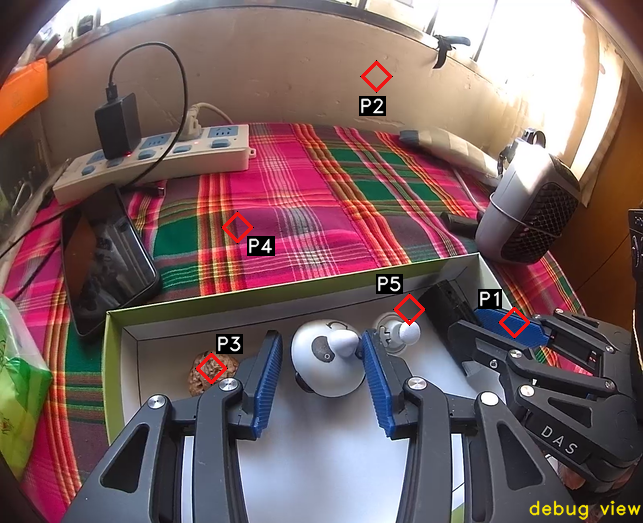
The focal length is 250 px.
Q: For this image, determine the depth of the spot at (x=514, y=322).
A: Estimated at 12.3 cm.
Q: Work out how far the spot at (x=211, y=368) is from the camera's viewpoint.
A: 9.6 cm.
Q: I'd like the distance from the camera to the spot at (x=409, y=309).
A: 16.0 cm, roughly.
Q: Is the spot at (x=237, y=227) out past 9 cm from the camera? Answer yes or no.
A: yes
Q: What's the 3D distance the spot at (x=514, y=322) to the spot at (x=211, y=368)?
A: My estimate is 17.6 cm.
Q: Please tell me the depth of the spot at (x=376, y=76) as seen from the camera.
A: Somewhere near 31.5 cm.
